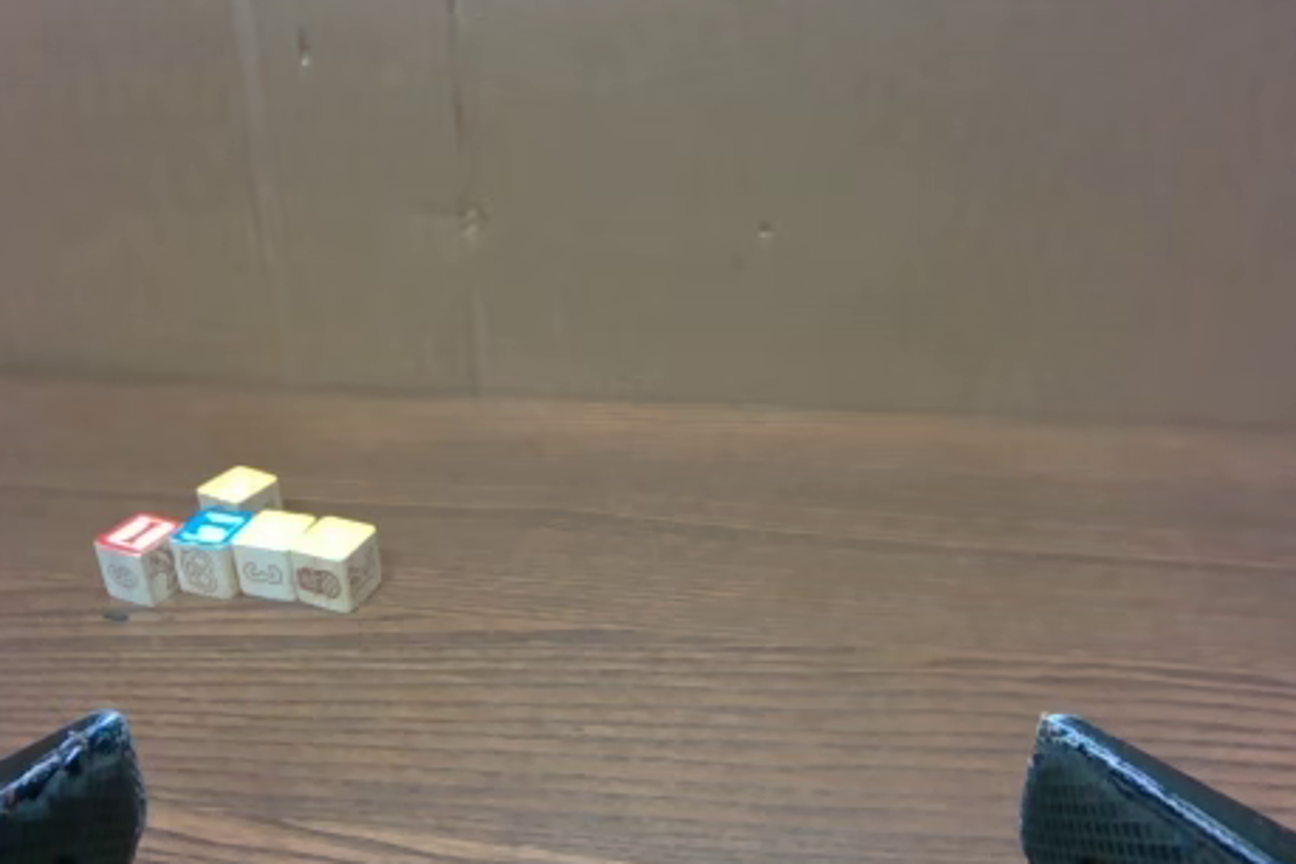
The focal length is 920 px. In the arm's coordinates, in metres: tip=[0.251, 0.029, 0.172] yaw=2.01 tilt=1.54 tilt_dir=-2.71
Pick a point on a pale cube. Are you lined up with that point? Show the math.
Pale cube: at (241, 489)
Spot straight below the gripper: below the image
Offset right in the image ≈ -0.177 m
Offset up in the image ≈ 0.340 m
Image right, in the arm's axes = (cos(yaw), sin(yaw)) = (cos(2.01), sin(2.01)) = (-0.425, 0.905)
Image up, in the arm's axes = (-sin(yaw), cos(yaw)) = (-0.905, -0.425)
Move = offset right · image right + offset up · image up = -0.177 · (-0.425, 0.905) + 0.340 · (-0.905, -0.425) = (-0.232, -0.305) m
Target = tip + move = (0.251, 0.029) + (-0.232, -0.305) = (0.019, -0.276) m
Distance to move = √((-0.232)² + (-0.305)²) = 0.383 m
Lined up (within 0.02 m)? 0.383 ≥ 0.02, so no
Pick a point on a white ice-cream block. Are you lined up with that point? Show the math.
White ice-cream block: at (337, 560)
Spot straight below the gripper: below the image
Offset right in the image ≈ -0.113 m
Offset up in the image ≈ 0.275 m
Image right, in the arm's axes = (cos(yaw), sin(yaw)) = (cos(2.01), sin(2.01)) = (-0.425, 0.905)
Image up, in the arm's axes = (-sin(yaw), cos(yaw)) = (-0.905, -0.425)
Move = offset right · image right + offset up · image up = -0.113 · (-0.425, 0.905) + 0.275 · (-0.905, -0.425) = (-0.201, -0.219) m
Target = tip + move = (0.251, 0.029) + (-0.201, -0.219) = (0.050, -0.190) m
Distance to move = √((-0.201)² + (-0.219)²) = 0.297 m
Lined up (within 0.02 m)? 0.297 ≥ 0.02, so no
